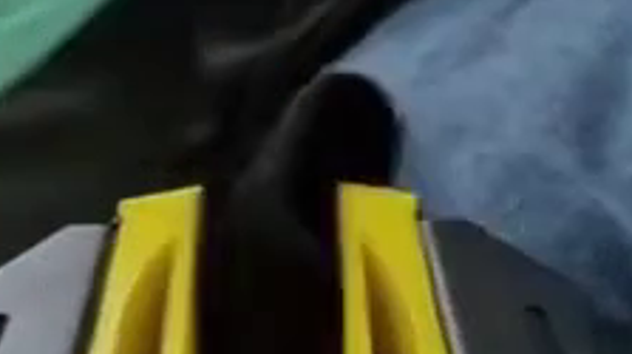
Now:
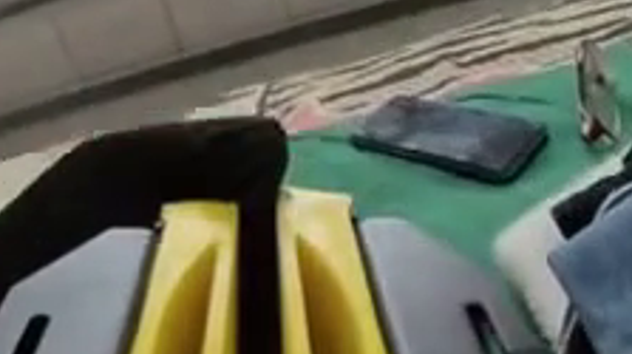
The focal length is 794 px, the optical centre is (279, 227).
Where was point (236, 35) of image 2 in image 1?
out of view
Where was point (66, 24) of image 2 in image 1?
out of view
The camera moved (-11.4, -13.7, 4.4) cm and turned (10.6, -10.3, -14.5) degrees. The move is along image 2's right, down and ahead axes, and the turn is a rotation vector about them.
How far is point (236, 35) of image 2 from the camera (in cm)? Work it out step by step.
In image 1: out of view, so can't triangulate
Depth by eye ≈ 178.8 cm
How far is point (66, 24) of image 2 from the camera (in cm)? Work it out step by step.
In image 1: out of view, so can't triangulate
Depth by eye ≈ 178.2 cm
